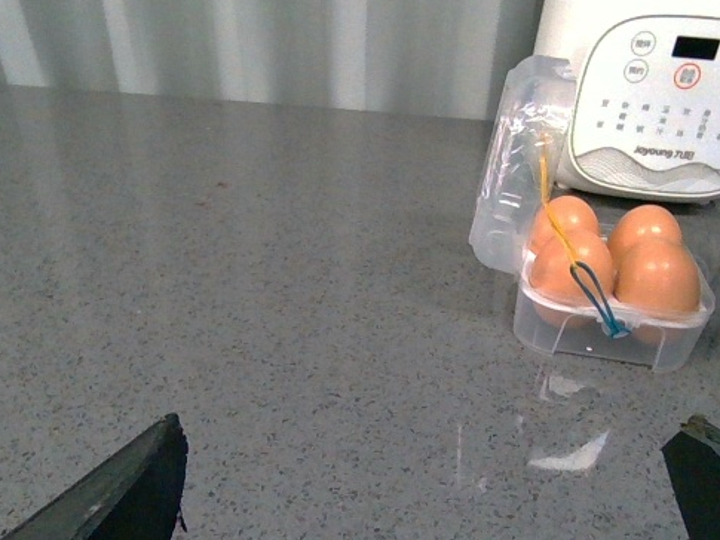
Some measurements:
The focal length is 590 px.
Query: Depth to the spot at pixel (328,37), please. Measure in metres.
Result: 0.74
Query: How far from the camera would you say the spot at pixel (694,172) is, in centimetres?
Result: 47
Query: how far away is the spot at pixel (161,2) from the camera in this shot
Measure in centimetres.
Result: 74
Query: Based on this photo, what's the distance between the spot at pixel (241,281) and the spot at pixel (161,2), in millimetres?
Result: 512
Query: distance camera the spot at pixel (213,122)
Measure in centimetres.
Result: 69
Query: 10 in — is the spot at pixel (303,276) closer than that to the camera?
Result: No.
